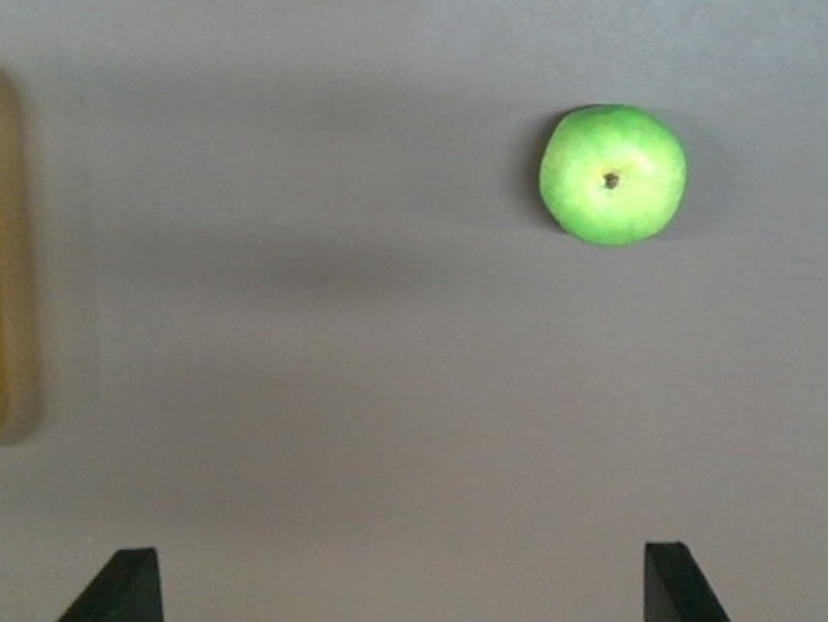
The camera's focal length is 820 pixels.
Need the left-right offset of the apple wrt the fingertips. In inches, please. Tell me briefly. Measured sideways from the fingers, the position of the apple is 3.7 inches right.
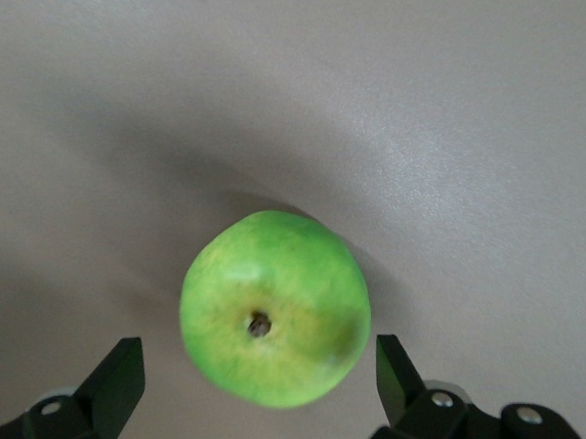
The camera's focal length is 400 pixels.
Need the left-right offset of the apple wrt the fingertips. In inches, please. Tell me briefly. Measured sideways from the fingers, the position of the apple is 0.3 inches right.
